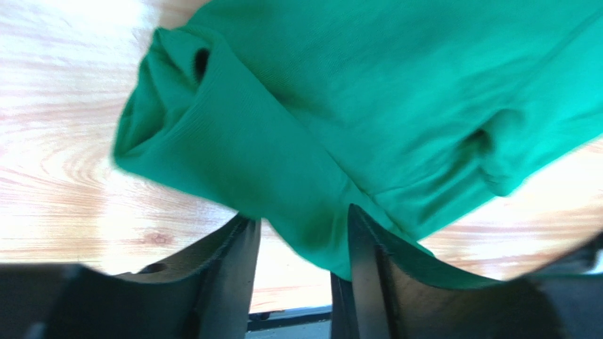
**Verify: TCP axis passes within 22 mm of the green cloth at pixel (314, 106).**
nope

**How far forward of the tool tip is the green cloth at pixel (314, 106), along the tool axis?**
about 3.6 cm

